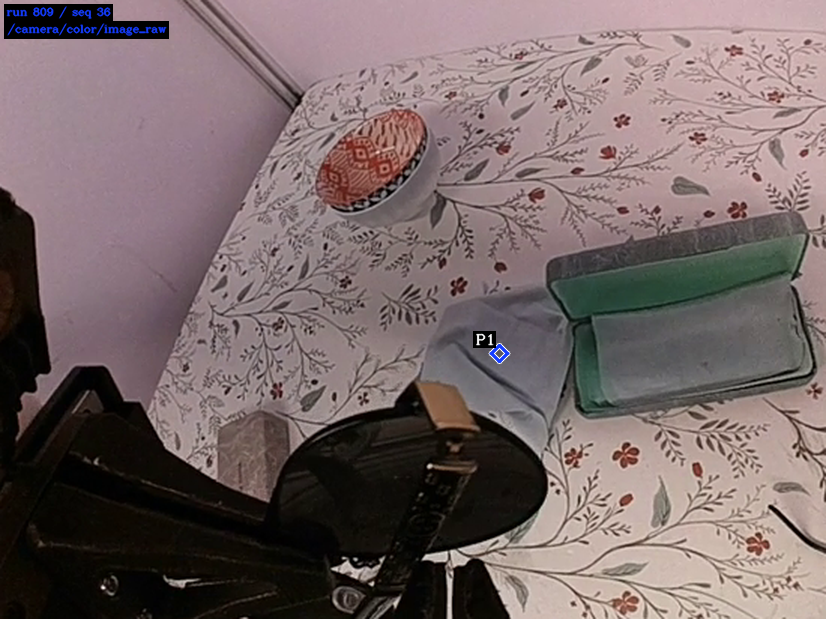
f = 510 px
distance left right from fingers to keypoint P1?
right 4.3 centimetres
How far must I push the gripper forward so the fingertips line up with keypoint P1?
27.2 centimetres
